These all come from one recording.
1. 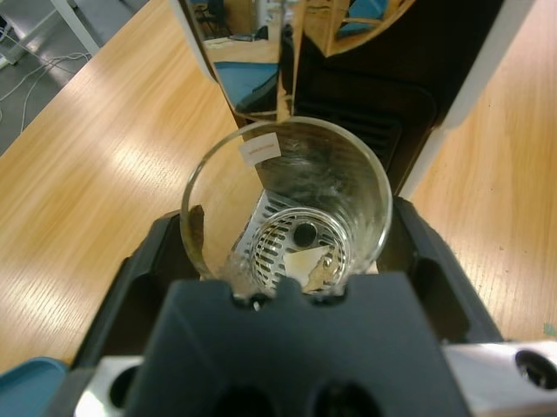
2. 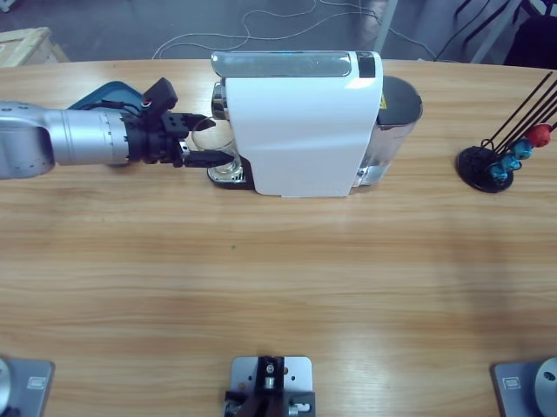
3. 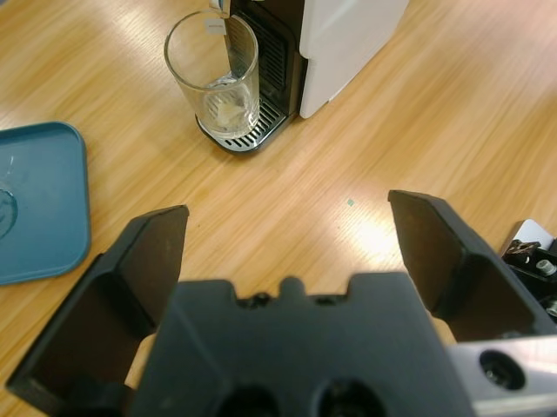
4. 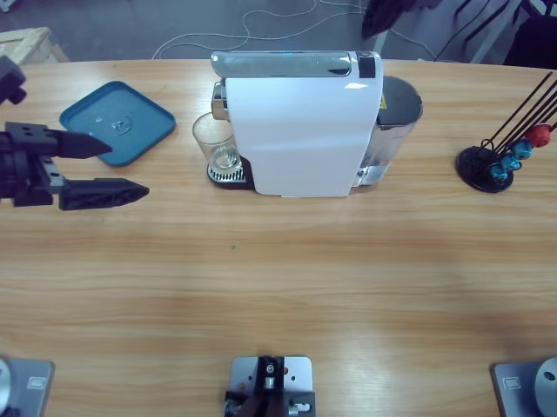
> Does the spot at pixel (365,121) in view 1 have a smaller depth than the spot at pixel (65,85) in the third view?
Yep.
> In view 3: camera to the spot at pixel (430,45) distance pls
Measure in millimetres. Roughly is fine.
Around 345 mm.
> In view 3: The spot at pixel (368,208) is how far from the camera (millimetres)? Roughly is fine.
Around 299 mm.
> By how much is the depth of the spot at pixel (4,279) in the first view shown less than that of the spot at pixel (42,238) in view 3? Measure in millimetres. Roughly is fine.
48 mm.
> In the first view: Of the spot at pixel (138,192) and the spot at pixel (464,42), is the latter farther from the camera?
Nope.
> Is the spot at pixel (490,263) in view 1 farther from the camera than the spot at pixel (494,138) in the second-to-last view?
Nope.
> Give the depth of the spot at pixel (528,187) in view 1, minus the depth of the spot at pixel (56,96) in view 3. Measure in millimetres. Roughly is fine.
-109 mm.
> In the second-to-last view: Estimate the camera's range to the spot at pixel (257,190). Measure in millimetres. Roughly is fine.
Around 294 mm.
